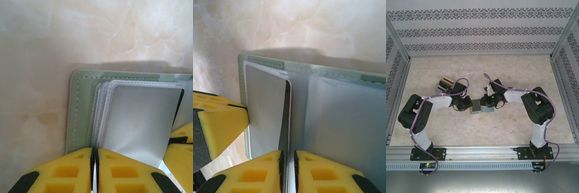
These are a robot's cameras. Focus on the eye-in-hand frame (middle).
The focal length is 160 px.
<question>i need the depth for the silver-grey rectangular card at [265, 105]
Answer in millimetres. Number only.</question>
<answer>118</answer>
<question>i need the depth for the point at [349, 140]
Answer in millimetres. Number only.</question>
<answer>75</answer>
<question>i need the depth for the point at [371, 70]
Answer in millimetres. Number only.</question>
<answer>66</answer>
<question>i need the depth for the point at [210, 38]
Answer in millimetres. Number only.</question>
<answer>170</answer>
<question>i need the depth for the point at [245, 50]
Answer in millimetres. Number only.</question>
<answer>127</answer>
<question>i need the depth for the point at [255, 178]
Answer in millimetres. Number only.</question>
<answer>69</answer>
